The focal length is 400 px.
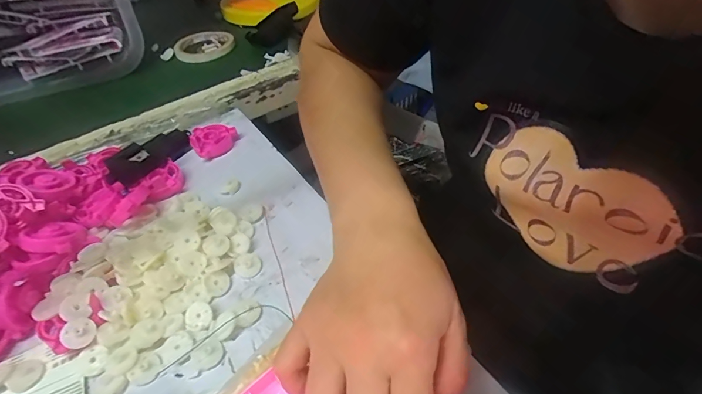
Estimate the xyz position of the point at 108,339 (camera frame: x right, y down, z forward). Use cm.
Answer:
(-18.9, 11.1, 31.1)

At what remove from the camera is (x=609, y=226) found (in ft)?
0.653

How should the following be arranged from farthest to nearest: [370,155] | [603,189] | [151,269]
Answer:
[151,269], [370,155], [603,189]

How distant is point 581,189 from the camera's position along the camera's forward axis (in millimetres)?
202

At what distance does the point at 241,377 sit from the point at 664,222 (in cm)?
24.5

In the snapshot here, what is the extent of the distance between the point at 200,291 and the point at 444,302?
0.219 m

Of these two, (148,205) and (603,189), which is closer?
(603,189)

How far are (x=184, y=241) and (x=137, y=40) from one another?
0.440m

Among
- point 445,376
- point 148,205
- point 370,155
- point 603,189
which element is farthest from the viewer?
point 148,205

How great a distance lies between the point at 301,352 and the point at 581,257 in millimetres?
168

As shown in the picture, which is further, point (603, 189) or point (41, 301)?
point (41, 301)

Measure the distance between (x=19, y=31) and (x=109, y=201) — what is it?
41.7 cm

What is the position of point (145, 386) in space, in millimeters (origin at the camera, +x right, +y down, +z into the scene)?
(-151, 139, 293)

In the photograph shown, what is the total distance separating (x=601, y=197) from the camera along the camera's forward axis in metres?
0.194

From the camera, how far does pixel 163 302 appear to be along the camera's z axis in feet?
1.092

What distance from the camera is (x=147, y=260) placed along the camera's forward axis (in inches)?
13.65

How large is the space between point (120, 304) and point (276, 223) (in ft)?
0.490

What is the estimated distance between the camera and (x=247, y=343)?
0.312 meters

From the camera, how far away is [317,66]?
14.30 inches

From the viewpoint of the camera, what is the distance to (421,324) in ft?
0.667

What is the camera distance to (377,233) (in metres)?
0.242

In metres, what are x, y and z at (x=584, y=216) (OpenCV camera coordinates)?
(0.121, 0.010, 0.206)
